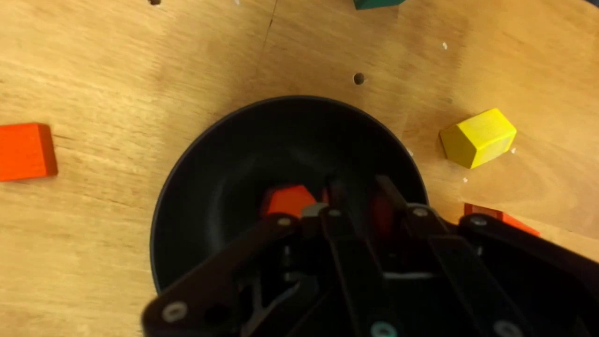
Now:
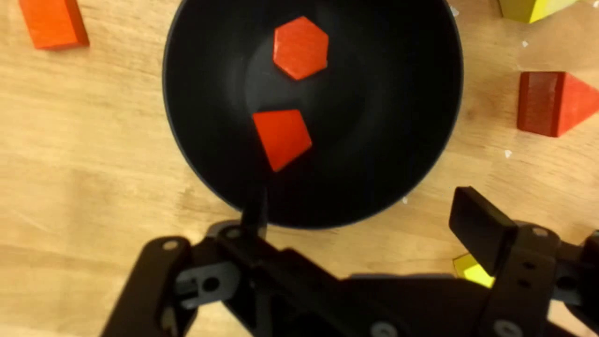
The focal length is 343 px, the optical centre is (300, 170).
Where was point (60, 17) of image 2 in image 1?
[31, 150]
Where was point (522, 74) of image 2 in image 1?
[465, 204]
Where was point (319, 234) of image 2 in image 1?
out of view
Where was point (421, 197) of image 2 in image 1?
hidden
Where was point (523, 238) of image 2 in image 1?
on the gripper
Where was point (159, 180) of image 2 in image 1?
[118, 317]
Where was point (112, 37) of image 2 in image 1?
[85, 167]
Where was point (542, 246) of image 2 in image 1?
on the gripper
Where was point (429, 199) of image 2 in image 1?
hidden
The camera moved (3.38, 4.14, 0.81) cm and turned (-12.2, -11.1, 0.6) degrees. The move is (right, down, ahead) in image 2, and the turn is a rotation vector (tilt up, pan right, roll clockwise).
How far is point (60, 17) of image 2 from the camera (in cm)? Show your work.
Same point in image 1: (31, 150)
Lens distortion: small
Without the rotation = (31, 150) rotated by (12.2, 11.1, -0.6) degrees = (118, 84)
Parallax in y = 84 − 17 = 67 px
Pixels from centre = 84 − 170 = -86 px
Depth = (focal length × move down − pixels from centre × move ahead) ÷ parallax = (343 × 4.14 − (-86) × 0.81) ÷ 67 = (1420.02 − (-69.66)) ÷ 67 = 1489.68 ÷ 67 = 22.2 cm
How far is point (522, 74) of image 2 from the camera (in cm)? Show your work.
Same point in image 1: (465, 204)
Lens distortion: small
Without the rotation = (465, 204) rotated by (12.2, 11.1, -0.6) degrees = (557, 128)
Parallax in y = 128 − 74 = 54 px
Pixels from centre = 128 − 170 = -42 px
Depth = (focal length × move down − pixels from centre × move ahead) ÷ parallax = (343 × 4.14 − (-42) × 0.81) ÷ 54 = (1420.02 − (-34.02)) ÷ 54 = 1454.04 ÷ 54 = 26.9 cm
